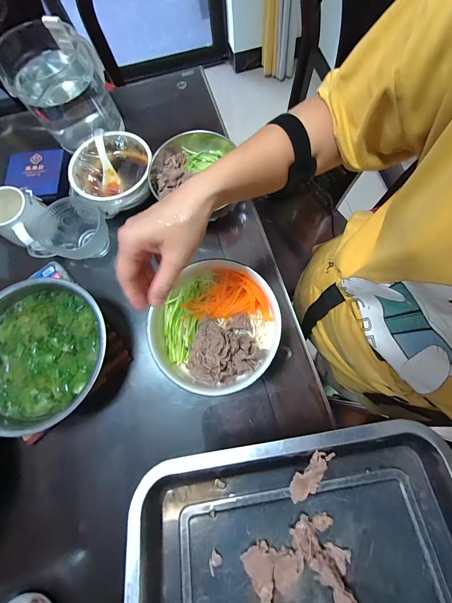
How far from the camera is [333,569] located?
0.815 ft

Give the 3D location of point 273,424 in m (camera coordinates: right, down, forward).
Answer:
(0.078, 0.190, 0.459)

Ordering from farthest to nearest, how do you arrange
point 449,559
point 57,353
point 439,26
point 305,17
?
point 305,17 → point 57,353 → point 449,559 → point 439,26

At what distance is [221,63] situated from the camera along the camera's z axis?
168.7 cm

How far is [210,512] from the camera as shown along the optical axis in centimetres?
28.8

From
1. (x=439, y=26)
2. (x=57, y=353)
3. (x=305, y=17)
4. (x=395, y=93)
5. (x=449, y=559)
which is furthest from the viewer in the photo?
(x=305, y=17)

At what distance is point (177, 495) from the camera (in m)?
0.294

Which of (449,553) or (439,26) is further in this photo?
(449,553)

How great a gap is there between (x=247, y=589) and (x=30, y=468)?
1.280 feet

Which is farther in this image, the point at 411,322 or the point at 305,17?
the point at 305,17

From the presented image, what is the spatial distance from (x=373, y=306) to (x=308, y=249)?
0.720 metres

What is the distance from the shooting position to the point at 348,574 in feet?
0.844

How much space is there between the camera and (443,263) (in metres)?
0.205

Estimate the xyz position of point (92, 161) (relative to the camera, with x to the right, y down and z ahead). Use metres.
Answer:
(-0.259, -0.277, 0.523)

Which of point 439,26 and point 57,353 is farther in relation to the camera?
point 57,353

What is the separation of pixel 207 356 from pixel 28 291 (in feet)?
1.054

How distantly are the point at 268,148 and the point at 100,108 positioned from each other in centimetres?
49.9

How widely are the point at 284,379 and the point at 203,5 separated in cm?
234.4

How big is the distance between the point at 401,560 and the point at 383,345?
0.192 m

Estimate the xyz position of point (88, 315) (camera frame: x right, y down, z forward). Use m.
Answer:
(-0.224, 0.018, 0.474)

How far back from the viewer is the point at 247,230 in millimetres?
541

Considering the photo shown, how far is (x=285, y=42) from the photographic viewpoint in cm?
150.2

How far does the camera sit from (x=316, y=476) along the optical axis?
0.274 metres
